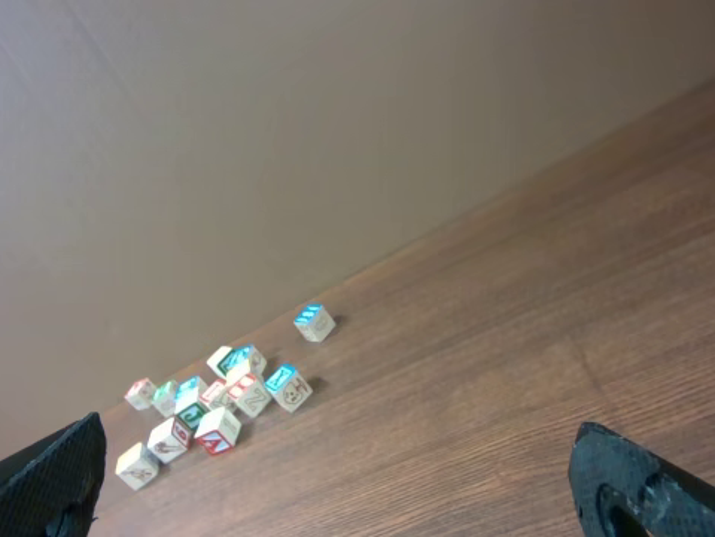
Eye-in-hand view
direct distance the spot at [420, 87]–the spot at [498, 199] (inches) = 6.4
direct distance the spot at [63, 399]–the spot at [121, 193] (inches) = 14.8
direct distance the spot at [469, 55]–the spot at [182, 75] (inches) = 12.7
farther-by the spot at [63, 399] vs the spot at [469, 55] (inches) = 8.1
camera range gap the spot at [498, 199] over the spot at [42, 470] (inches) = 20.6
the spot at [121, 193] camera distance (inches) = 23.5
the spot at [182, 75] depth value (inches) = 21.2
